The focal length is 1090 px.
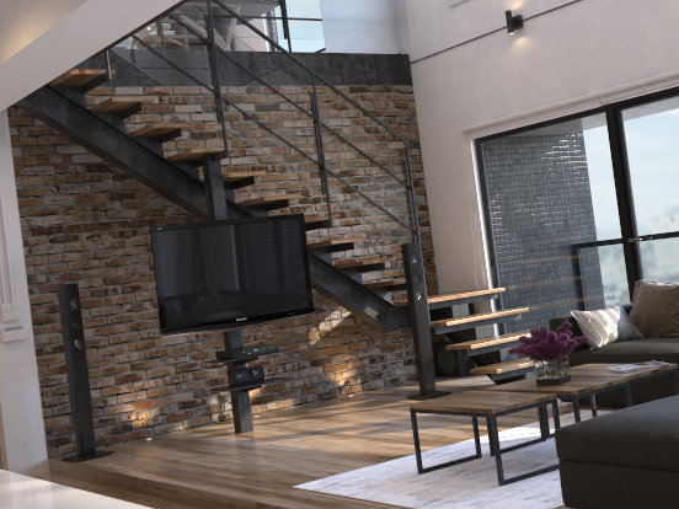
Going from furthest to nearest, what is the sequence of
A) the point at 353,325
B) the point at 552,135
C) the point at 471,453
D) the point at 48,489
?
the point at 353,325, the point at 552,135, the point at 471,453, the point at 48,489

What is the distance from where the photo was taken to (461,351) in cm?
890

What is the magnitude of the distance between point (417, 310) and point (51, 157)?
294 centimetres

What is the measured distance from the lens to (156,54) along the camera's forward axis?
7.55 m

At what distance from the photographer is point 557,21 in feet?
27.4

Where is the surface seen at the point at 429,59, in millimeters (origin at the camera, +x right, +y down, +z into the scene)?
(811, -1749, 9717)

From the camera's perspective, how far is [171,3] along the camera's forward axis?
444 cm

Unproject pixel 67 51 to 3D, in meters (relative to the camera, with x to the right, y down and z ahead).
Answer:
(-1.24, -0.94, 5.10)

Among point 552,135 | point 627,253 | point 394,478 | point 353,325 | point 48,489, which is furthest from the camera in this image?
point 353,325

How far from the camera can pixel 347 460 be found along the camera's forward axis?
6.16 meters

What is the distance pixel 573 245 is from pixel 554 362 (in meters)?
3.27

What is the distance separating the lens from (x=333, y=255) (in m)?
9.35

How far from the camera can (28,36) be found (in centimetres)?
487

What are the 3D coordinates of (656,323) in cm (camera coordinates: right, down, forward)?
(204, 45, 691)

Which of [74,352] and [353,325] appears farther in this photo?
[353,325]

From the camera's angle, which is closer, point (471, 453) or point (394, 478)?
point (394, 478)

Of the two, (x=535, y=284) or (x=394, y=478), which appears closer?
(x=394, y=478)

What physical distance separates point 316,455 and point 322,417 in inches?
64.6

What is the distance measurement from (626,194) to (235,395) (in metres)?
3.23

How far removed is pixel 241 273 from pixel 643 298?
2789mm

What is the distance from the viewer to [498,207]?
924 centimetres

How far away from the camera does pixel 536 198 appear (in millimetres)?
8841

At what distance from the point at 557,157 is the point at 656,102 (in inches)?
42.3
